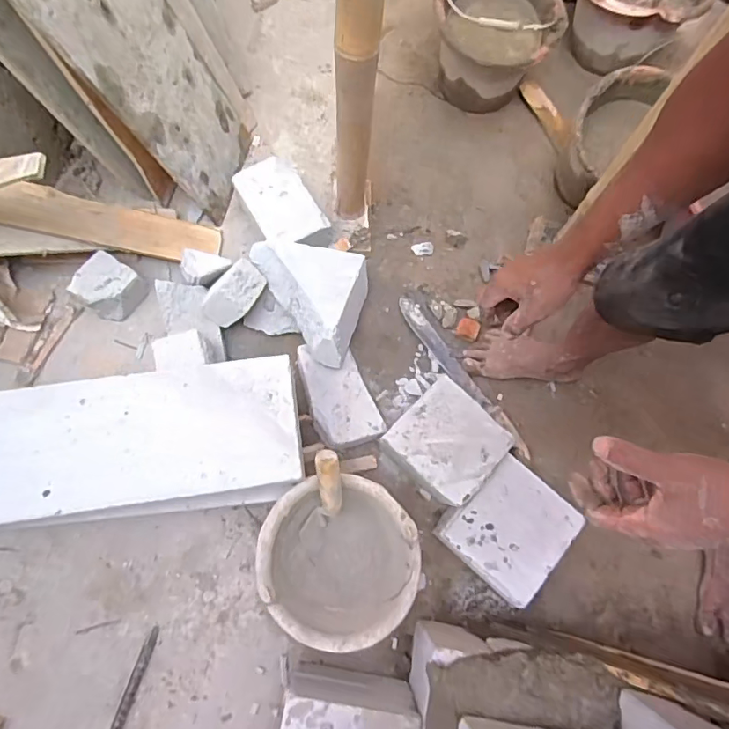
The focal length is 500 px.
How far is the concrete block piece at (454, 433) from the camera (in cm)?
96.3
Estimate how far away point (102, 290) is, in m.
0.994
